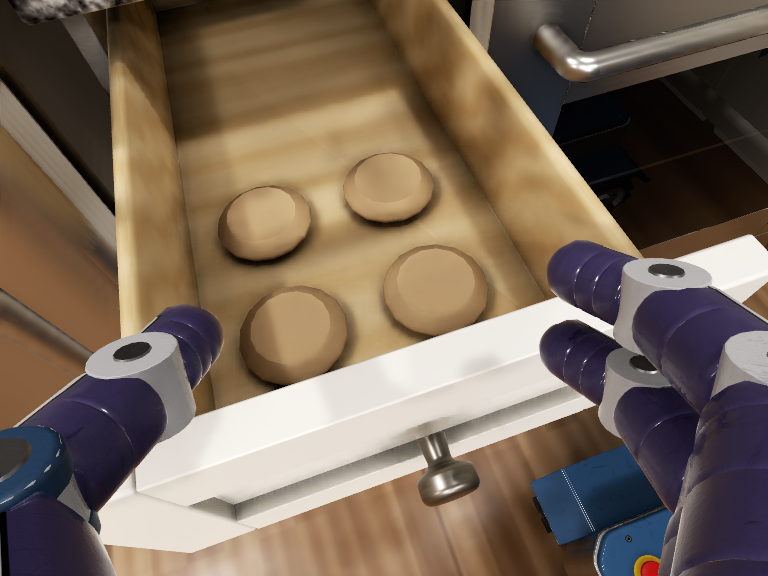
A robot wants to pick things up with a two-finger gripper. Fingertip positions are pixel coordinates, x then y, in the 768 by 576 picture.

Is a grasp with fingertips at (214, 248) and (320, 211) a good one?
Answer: No

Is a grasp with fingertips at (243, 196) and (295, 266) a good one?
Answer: Yes

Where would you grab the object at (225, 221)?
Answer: [[283, 273], [285, 186]]

